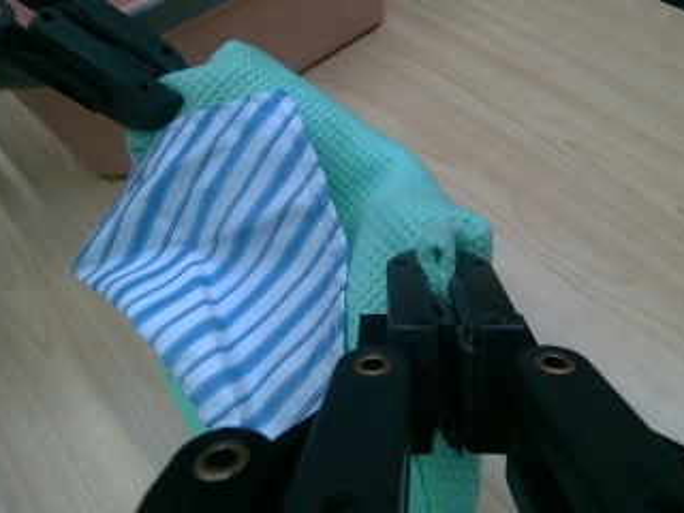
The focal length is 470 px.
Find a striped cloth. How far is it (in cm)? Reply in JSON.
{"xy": [214, 255], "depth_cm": 13.1}
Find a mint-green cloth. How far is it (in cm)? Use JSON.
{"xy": [400, 216], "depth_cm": 10.8}
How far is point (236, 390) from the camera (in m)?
0.11
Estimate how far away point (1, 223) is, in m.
0.27
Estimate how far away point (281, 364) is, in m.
0.11
